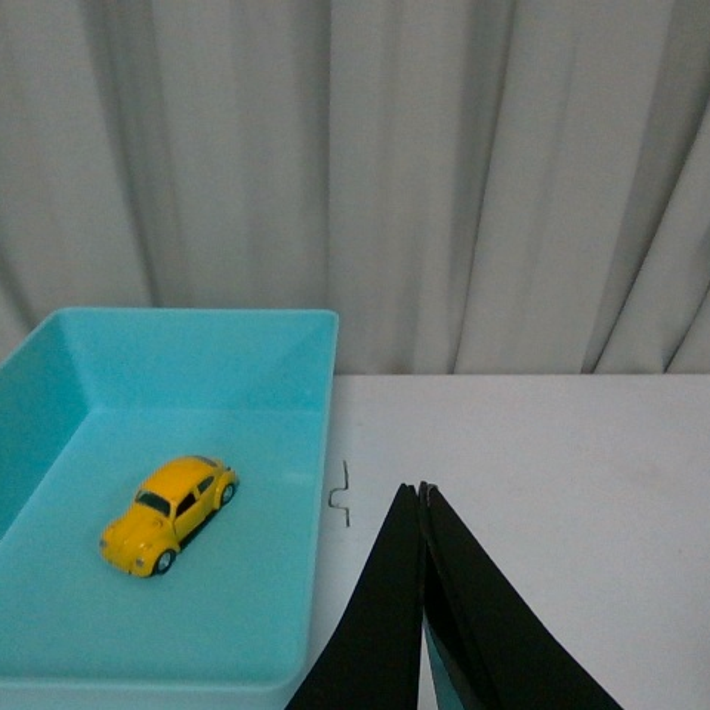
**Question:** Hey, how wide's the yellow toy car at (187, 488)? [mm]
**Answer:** 47 mm

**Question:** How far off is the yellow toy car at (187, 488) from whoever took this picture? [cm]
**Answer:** 40.0 cm

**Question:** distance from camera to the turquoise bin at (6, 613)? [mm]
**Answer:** 368 mm

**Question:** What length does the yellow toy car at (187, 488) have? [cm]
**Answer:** 9.6 cm

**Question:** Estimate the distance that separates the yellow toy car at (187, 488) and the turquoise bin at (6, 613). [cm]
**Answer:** 13.2 cm

